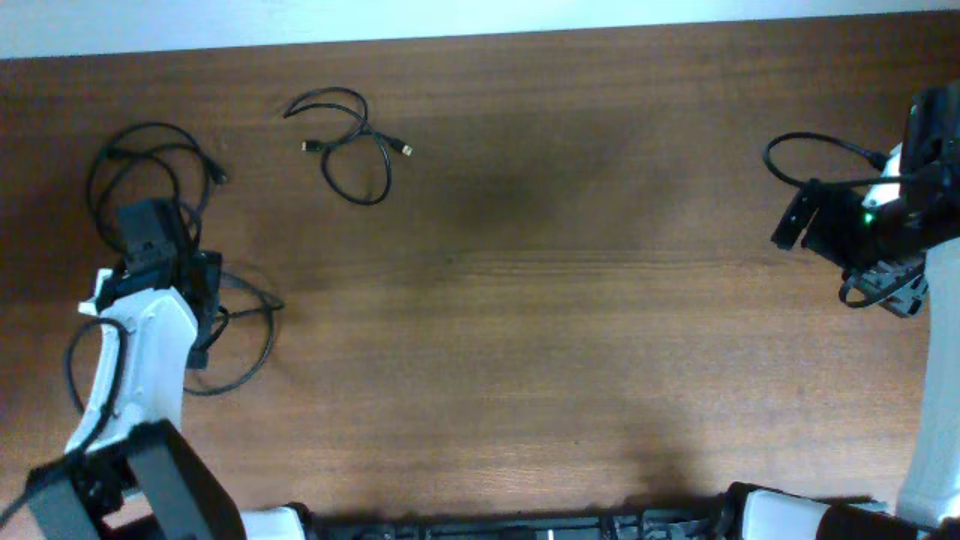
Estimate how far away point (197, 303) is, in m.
0.63
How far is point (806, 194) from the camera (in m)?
0.62
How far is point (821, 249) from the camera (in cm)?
59.7
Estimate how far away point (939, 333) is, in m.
0.44
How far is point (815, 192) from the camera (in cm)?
62.5
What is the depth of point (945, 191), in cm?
43.4
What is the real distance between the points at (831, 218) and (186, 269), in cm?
57.6
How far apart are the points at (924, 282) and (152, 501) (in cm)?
64.6
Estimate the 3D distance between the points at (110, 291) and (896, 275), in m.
0.68
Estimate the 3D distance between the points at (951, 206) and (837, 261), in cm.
16.2
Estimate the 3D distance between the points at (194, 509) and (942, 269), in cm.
50.1
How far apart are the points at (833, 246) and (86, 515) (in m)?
0.60
